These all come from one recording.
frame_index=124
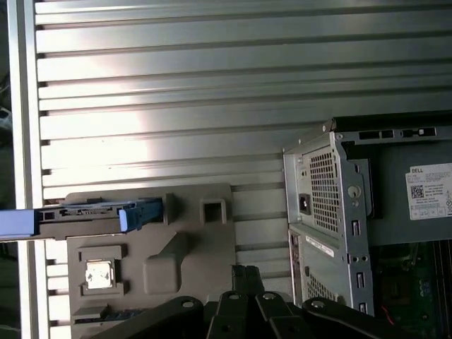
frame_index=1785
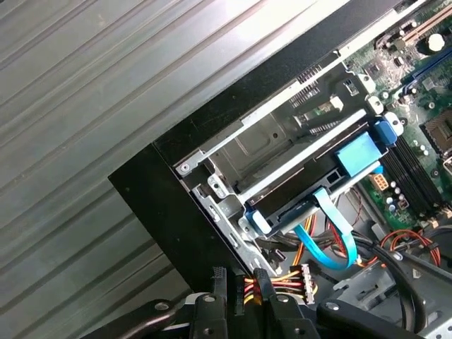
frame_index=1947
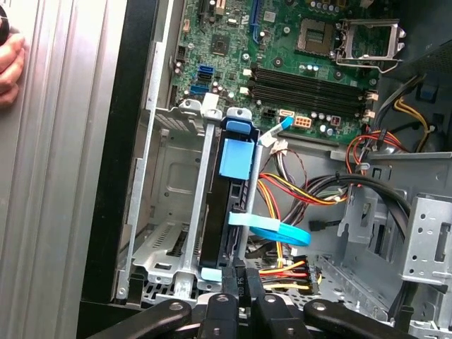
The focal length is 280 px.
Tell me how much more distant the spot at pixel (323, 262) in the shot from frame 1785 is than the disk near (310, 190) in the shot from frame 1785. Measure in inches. 1.2 inches
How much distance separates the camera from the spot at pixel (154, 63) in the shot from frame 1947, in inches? 7.1 inches
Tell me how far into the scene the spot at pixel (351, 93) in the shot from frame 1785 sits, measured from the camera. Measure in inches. 8.0 inches
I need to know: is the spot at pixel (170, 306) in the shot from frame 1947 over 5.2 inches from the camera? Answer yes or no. no
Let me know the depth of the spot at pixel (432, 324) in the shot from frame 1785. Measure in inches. 7.8 inches
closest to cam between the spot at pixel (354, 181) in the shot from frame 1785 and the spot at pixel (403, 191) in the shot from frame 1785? the spot at pixel (354, 181) in the shot from frame 1785
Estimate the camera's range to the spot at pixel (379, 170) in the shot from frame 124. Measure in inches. 8.4 inches
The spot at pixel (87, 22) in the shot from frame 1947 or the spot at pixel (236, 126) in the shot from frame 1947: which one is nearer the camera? the spot at pixel (236, 126) in the shot from frame 1947
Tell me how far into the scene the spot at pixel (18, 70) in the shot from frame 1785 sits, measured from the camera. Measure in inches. 13.2 inches
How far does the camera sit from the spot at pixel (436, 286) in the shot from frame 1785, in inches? 10.4 inches
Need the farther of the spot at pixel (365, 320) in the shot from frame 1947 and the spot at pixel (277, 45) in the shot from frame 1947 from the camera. the spot at pixel (277, 45) in the shot from frame 1947
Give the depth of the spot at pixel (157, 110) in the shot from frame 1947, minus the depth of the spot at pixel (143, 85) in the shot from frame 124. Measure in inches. -7.2 inches
